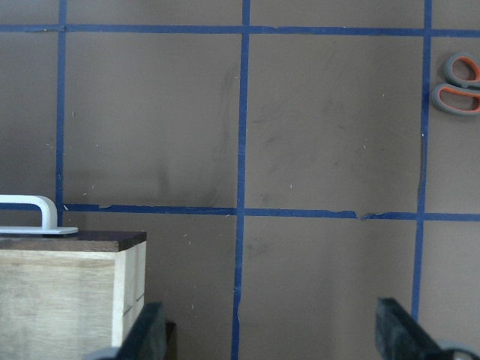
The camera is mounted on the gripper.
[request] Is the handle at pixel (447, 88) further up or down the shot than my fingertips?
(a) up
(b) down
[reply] a
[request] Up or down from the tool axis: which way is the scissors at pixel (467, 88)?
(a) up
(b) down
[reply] a
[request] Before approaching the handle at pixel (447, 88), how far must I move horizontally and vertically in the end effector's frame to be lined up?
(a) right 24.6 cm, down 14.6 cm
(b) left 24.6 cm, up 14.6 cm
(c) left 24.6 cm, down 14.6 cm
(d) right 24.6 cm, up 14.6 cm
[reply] d
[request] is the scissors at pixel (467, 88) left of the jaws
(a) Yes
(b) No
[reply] b
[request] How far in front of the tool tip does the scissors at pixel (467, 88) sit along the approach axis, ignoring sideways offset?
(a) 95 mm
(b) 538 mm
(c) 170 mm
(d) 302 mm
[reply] d
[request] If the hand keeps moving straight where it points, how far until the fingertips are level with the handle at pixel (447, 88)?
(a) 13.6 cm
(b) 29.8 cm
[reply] b
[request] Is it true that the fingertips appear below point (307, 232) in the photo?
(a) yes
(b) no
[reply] a
